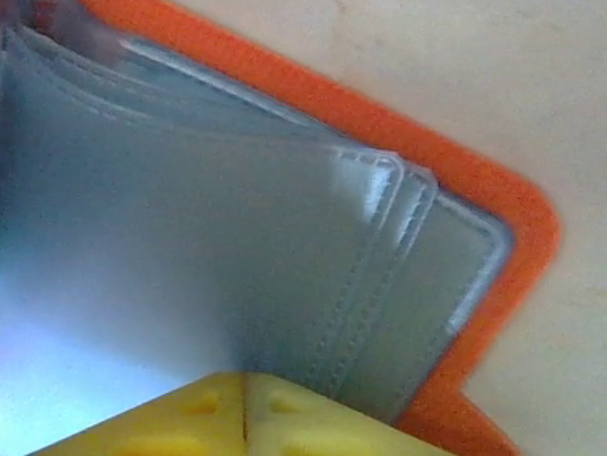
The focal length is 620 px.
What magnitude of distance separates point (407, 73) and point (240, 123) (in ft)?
0.069

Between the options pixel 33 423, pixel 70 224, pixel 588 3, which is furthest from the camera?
pixel 33 423

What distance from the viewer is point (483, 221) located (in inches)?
2.92

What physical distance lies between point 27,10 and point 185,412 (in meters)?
0.059

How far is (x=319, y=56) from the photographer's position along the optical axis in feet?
0.248

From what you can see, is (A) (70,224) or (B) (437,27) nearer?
(B) (437,27)

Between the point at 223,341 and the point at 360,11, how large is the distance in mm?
50

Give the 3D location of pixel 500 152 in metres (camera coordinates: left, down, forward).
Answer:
(-0.022, -0.009, 0.072)

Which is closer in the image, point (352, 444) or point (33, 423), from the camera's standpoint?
point (352, 444)

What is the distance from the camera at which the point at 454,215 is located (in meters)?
0.074

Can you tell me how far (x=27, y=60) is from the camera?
0.261 ft

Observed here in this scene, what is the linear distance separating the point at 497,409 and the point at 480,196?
0.097ft

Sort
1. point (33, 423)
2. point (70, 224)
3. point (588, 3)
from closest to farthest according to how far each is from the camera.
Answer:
1. point (588, 3)
2. point (70, 224)
3. point (33, 423)

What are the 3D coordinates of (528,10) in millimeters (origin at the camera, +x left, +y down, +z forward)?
(-23, -23, 65)

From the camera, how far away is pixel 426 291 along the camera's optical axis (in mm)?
79

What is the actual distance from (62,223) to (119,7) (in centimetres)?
3.3

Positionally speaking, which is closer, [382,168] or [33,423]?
[382,168]

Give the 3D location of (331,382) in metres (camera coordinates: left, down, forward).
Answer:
(-0.004, 0.021, 0.089)

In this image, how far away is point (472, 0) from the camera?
0.219 ft

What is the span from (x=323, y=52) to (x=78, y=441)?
0.054 metres

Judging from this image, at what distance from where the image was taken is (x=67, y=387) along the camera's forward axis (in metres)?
0.105

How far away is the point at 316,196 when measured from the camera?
0.254ft

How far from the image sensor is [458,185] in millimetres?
74
